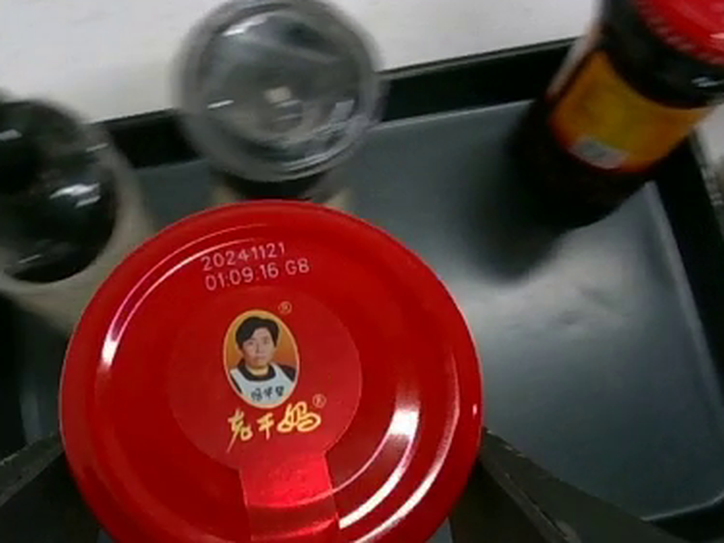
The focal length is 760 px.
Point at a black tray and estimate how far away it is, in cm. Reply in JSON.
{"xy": [632, 379], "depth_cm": 34.7}
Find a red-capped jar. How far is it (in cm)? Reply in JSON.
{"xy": [271, 414], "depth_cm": 11.5}
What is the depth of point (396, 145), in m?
0.37
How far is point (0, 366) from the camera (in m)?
0.33
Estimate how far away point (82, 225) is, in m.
0.24
